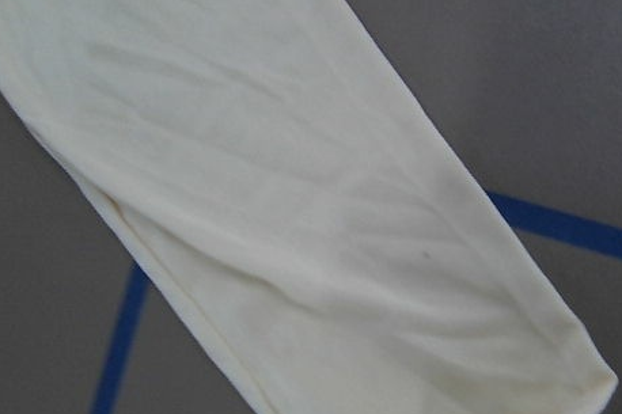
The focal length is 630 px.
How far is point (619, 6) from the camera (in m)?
0.213
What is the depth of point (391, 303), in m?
0.224
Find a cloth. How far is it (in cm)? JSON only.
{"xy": [204, 83], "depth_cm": 24.4}
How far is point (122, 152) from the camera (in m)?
0.251
